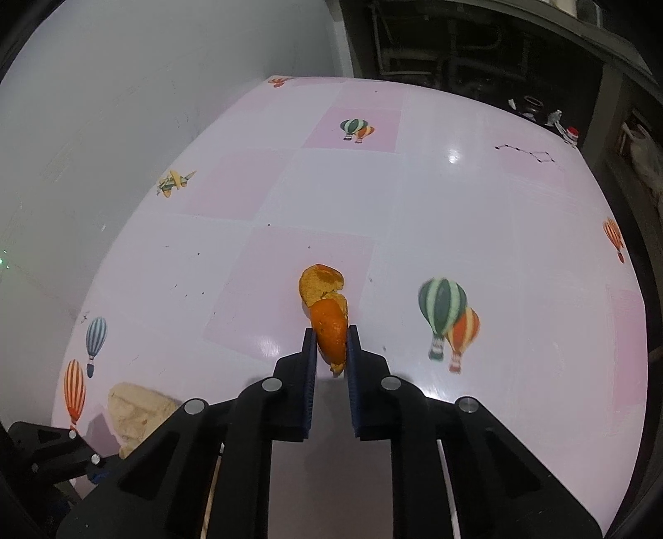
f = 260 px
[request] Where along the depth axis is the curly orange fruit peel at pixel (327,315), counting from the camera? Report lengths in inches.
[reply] Roughly 5.0 in.
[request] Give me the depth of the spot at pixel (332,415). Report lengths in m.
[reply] The depth is 0.127 m.
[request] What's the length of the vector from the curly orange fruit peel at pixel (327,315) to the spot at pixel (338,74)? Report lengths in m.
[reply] The distance is about 1.022 m.
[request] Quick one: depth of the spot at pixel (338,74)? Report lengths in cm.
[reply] Roughly 76.5 cm.
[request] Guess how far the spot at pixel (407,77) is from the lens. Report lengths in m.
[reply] I'd say 0.956 m.
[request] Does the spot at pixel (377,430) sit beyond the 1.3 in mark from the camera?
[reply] yes
